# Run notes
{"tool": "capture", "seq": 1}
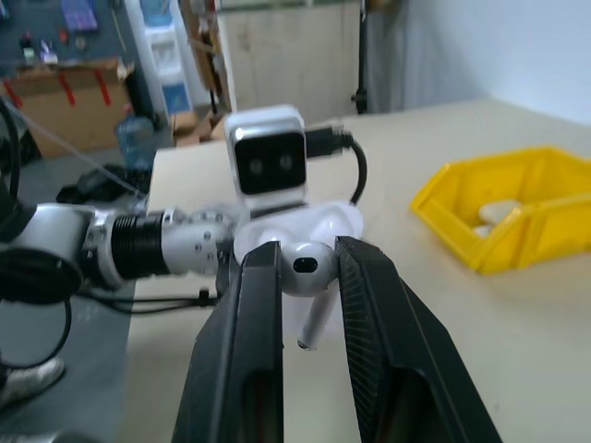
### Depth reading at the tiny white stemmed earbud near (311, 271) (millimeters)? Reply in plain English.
From the lens, the tiny white stemmed earbud near (311, 271) is about 98mm away.

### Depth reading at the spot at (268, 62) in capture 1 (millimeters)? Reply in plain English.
The distance from the camera to the spot at (268, 62) in capture 1 is 1043mm.

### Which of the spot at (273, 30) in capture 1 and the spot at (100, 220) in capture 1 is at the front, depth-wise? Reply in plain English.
Depth-wise, of the spot at (273, 30) in capture 1 and the spot at (100, 220) in capture 1, the nearer is the spot at (100, 220) in capture 1.

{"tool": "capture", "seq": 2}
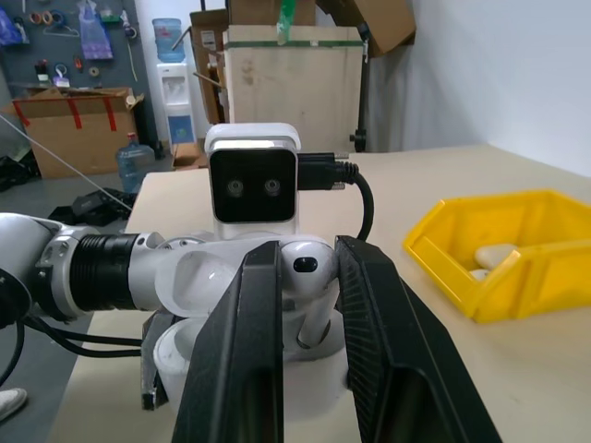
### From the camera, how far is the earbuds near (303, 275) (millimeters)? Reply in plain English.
The earbuds near (303, 275) sit 96mm from the camera.

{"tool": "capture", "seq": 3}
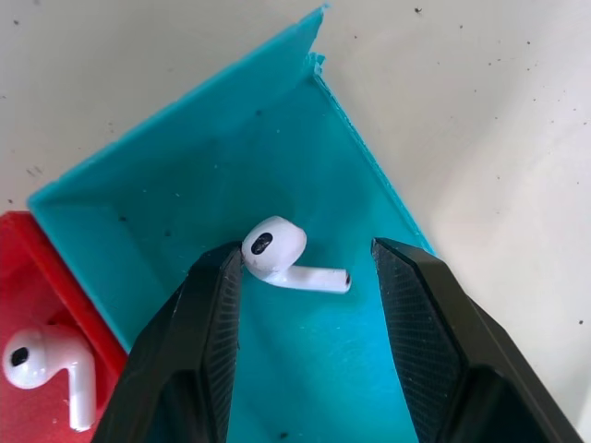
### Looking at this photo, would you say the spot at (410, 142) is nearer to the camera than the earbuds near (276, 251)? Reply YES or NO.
NO

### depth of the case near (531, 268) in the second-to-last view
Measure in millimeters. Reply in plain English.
The distance from the camera to the case near (531, 268) in the second-to-last view is 283mm.

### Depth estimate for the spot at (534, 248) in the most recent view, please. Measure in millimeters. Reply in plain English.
The spot at (534, 248) in the most recent view appears at a camera distance of 120mm.

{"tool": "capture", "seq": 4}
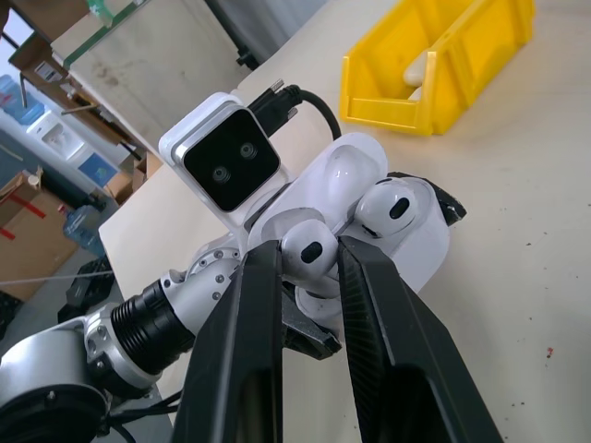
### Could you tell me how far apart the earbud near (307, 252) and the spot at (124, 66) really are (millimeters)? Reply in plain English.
In the real scene, the earbud near (307, 252) and the spot at (124, 66) are separated by 1053mm, point to point.

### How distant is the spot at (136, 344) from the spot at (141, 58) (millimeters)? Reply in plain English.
A string stretched from the spot at (141, 58) to the spot at (136, 344) would measure 953mm.

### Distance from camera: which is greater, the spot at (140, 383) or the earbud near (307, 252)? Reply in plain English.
From the camera's viewpoint, the farther of the spot at (140, 383) and the earbud near (307, 252) is the spot at (140, 383).

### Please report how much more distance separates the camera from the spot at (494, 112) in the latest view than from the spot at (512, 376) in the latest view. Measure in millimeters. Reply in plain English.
Seen from the camera, the spot at (494, 112) in the latest view lies further off than the spot at (512, 376) in the latest view by about 121mm.

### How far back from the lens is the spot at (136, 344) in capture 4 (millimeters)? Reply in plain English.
The distance between the camera and the spot at (136, 344) in capture 4 comes out to 232mm.

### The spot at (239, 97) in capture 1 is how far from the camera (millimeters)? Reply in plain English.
The spot at (239, 97) in capture 1 is at a depth of 1074mm.

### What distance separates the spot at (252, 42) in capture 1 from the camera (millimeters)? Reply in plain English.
Along the camera's viewing axis, the spot at (252, 42) in capture 1 is 1007mm out.

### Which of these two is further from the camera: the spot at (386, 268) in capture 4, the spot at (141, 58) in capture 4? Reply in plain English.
Between the spot at (386, 268) in capture 4 and the spot at (141, 58) in capture 4, the one lying at greater depth is the spot at (141, 58) in capture 4.

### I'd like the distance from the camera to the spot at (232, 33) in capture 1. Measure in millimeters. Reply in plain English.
Seen from the camera, the spot at (232, 33) in capture 1 lies at a depth of 983mm.

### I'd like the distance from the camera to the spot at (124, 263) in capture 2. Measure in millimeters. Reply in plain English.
The estimated depth of the spot at (124, 263) in capture 2 from the camera is 236mm.

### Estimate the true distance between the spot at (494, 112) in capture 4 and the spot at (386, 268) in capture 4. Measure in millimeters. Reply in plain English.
A straight line from the spot at (494, 112) in capture 4 to the spot at (386, 268) in capture 4 would be 290mm long.

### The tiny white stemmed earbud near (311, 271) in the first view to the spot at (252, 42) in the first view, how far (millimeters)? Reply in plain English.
A string stretched from the tiny white stemmed earbud near (311, 271) in the first view to the spot at (252, 42) in the first view would measure 1047mm.

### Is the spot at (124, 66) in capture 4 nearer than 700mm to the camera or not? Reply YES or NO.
NO

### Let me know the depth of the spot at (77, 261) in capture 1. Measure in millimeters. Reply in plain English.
The spot at (77, 261) in capture 1 sits 260mm from the camera.

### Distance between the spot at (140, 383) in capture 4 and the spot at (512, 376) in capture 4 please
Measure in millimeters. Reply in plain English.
A string stretched from the spot at (140, 383) in capture 4 to the spot at (512, 376) in capture 4 would measure 217mm.

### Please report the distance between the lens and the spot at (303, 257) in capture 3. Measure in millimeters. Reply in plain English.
The distance from the camera to the spot at (303, 257) in capture 3 is 111mm.

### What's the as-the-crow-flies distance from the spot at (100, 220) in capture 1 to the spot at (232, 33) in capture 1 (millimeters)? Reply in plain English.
Going straight from the spot at (100, 220) in capture 1 to the spot at (232, 33) in capture 1 covers 867mm.

